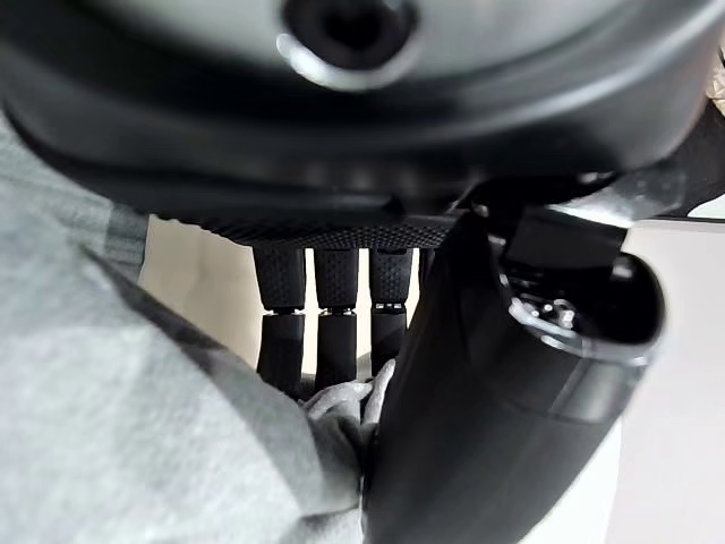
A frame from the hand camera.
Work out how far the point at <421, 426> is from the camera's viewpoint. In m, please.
0.071 m.
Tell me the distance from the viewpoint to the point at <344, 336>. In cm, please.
14.6 cm.
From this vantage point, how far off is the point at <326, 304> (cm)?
14.6 cm.
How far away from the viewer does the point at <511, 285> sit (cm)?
6.2 cm.
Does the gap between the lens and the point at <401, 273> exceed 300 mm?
No.
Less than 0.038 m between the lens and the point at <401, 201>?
No.
